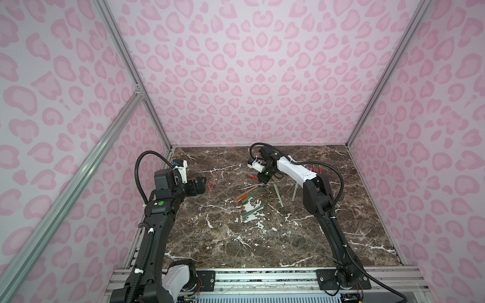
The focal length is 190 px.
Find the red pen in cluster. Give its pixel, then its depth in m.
(239, 201), 0.972 m
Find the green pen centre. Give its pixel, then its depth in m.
(275, 186), 1.025 m
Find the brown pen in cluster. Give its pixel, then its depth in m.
(257, 187), 1.023 m
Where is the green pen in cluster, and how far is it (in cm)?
(251, 194), 99.5 cm
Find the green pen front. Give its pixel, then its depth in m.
(263, 204), 0.960 m
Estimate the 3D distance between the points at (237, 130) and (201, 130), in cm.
22.3
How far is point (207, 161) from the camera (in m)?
1.154
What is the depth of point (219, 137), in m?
1.230
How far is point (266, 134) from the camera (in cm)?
121.3
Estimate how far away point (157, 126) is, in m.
1.107
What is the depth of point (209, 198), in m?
0.992
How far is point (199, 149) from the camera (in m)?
1.219
